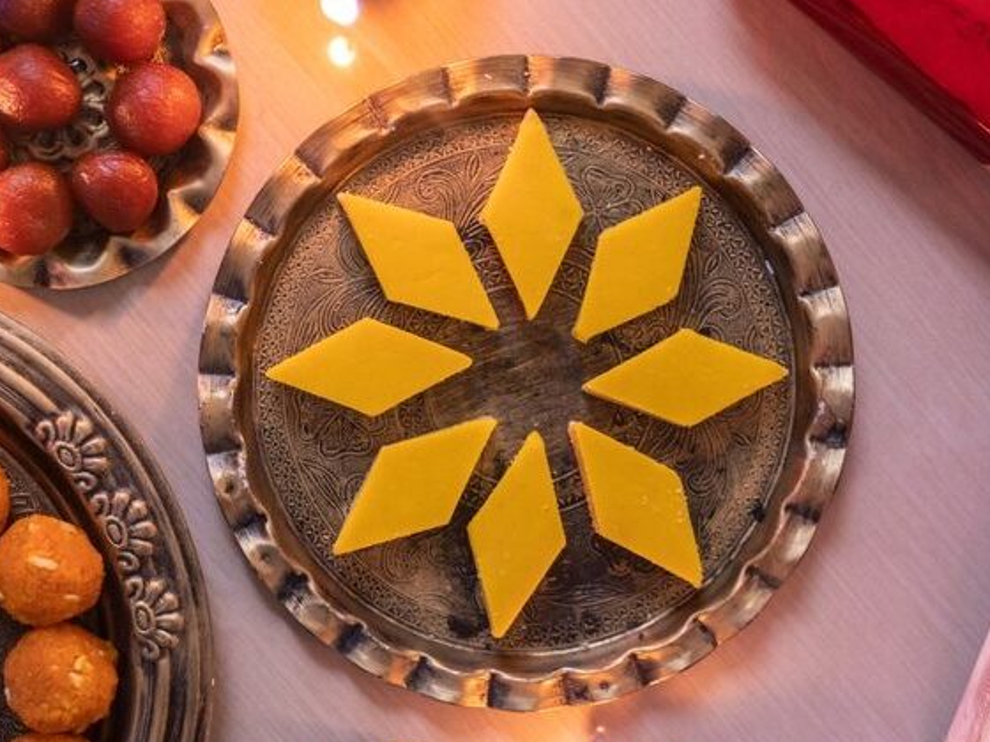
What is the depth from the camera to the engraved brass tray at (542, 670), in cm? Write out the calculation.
Edge pixels: (197, 384), (855, 384)
Physical size across the line of sight ≈ 25.7 cm
Apparent size = 855 − 197 = 658 px
Focal length ≈ 1200 px
Distance from the camera = focal length × physical size ÷ apparent size = 1200 × 25.7 ÷ 658 = 46.9 cm
